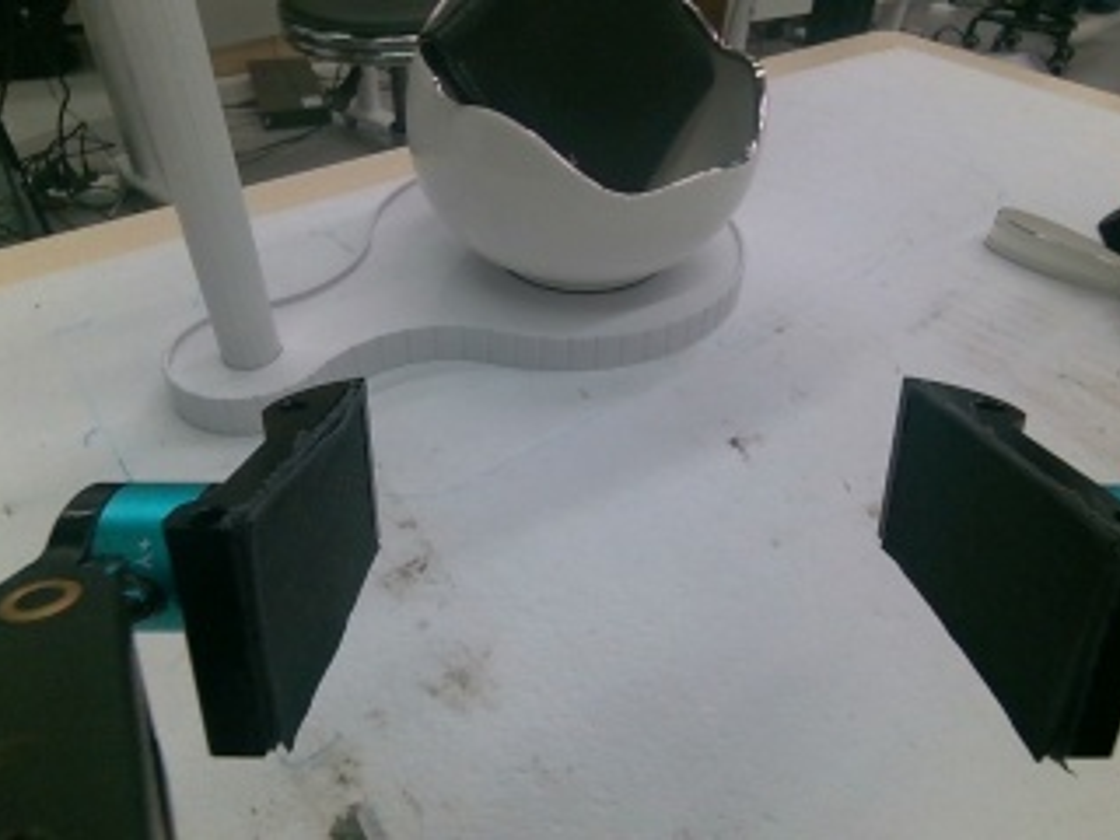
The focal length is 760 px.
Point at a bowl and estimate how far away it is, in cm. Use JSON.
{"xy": [575, 194], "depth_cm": 24.7}
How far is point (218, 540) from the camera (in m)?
0.070
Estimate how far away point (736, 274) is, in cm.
32.5
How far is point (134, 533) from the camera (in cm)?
7.8
